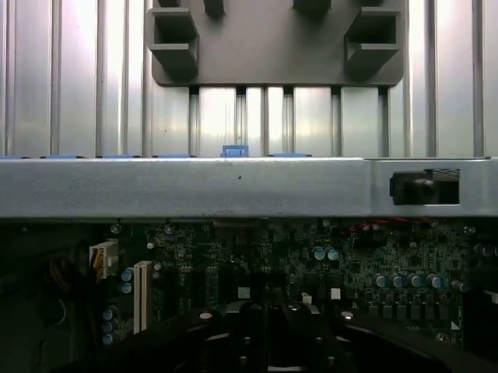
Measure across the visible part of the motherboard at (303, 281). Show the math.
True span ≈ 27.9 cm
Edges: (106, 281), (470, 282)
Span in pixels = √((470 - 106)² + (282 - 281)²) = 364 px
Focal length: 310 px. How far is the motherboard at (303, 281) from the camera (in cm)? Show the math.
Depth = focal length · true span / span in pixels = 310 · 27.9 / 364 = 23.8 cm
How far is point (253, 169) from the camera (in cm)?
8.6
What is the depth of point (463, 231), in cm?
23.2
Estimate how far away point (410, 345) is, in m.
0.082
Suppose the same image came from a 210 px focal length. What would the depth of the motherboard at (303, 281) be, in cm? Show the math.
Depth = focal length · true span / span in pixels = 210 · 27.9 / 364 = 16.1 cm
